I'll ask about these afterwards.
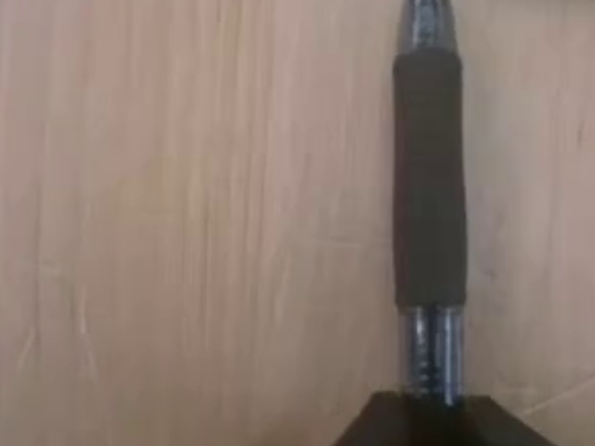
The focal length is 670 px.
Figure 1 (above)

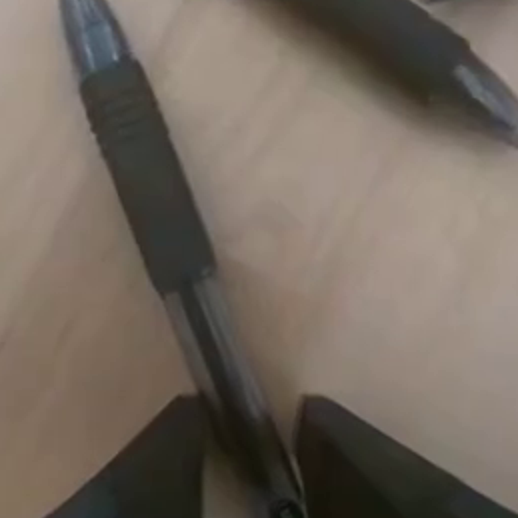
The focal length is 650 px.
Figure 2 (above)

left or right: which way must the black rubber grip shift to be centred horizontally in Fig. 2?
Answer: right
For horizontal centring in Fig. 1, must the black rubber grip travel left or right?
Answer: left
